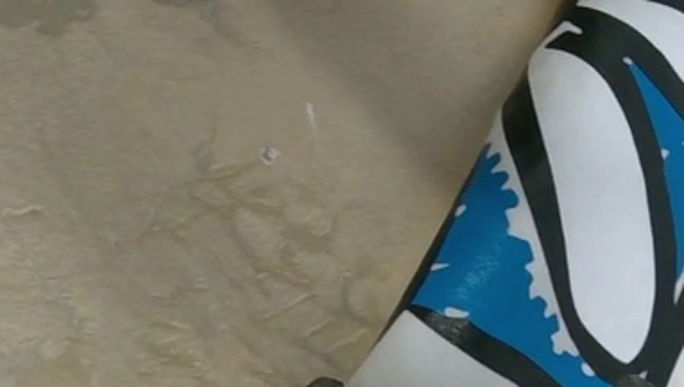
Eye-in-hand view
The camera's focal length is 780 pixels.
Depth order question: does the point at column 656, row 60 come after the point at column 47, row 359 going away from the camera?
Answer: yes
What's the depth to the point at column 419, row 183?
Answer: 18.4 cm
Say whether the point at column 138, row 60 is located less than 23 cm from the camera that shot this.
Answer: yes
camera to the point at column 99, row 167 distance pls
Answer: 16.3 cm
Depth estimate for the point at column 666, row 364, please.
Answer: 17.3 cm
